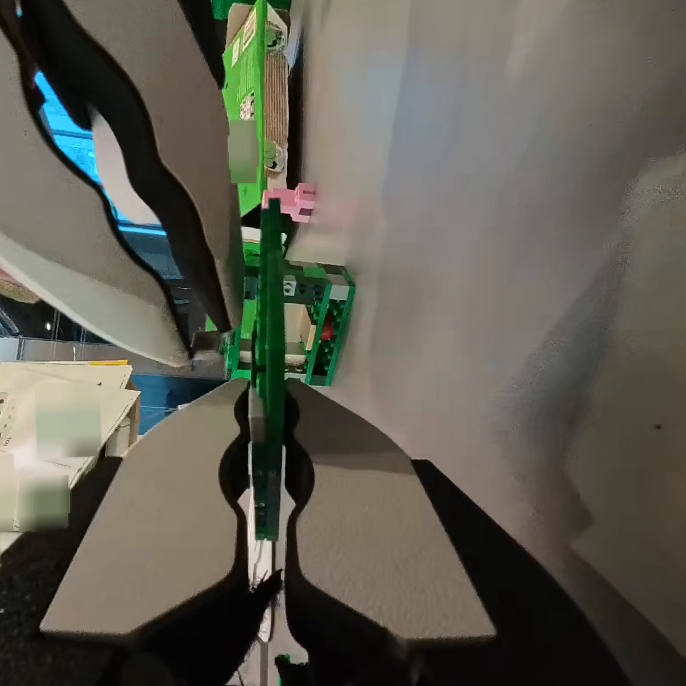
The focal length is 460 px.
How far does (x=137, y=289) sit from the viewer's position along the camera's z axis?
0.099 metres

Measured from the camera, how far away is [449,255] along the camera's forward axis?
168mm

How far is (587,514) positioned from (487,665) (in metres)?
0.051

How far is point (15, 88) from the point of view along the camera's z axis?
0.086 metres

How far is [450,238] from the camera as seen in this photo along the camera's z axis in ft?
0.553

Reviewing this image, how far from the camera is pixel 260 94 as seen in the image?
443 millimetres

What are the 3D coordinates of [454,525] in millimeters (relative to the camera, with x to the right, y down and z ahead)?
(19, 32, 81)

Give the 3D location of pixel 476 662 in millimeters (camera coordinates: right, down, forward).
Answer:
(17, 42, 58)

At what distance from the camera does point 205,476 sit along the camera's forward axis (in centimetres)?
8.4

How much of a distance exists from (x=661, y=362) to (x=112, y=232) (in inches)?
4.22

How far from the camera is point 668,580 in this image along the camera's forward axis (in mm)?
82

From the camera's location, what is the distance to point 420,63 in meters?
0.212

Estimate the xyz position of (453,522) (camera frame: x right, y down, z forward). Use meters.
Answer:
(0.019, 0.032, 0.081)

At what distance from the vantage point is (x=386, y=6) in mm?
264
